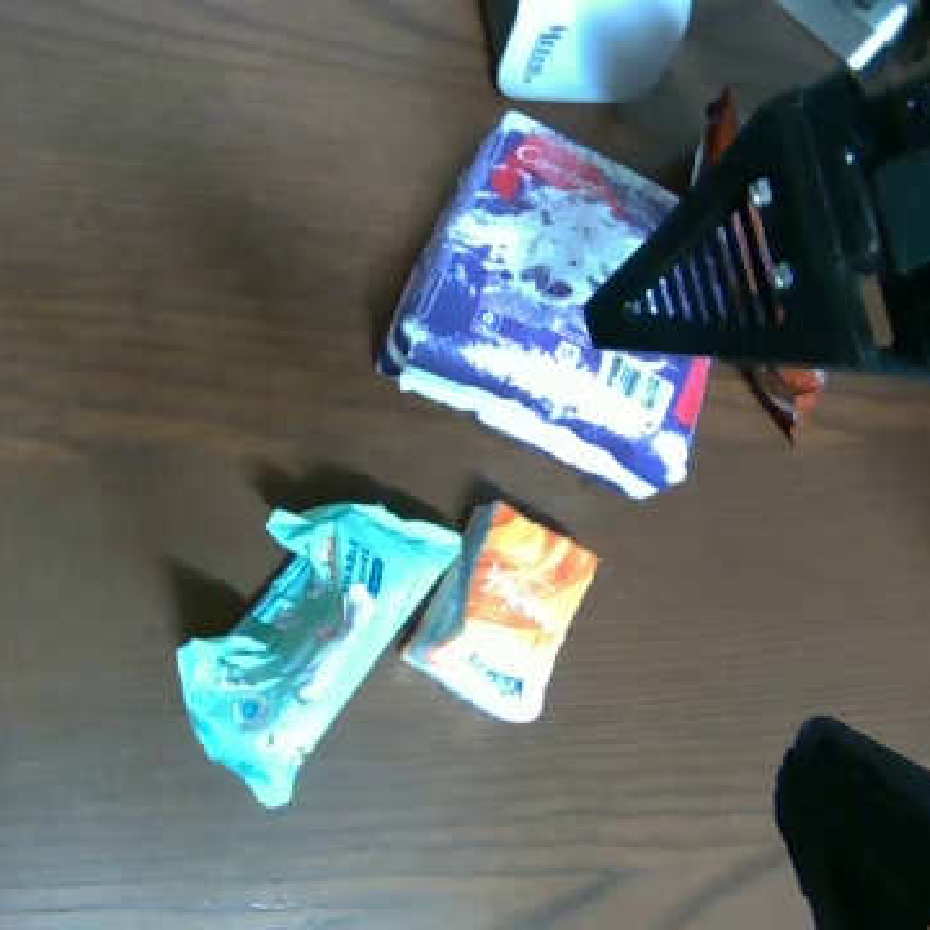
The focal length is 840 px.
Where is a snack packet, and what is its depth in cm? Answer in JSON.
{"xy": [486, 641], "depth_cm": 31.8}
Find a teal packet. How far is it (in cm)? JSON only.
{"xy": [269, 675], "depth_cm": 29.5}
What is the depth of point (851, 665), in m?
0.386
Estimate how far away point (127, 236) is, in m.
0.365
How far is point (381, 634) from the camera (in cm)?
30.6
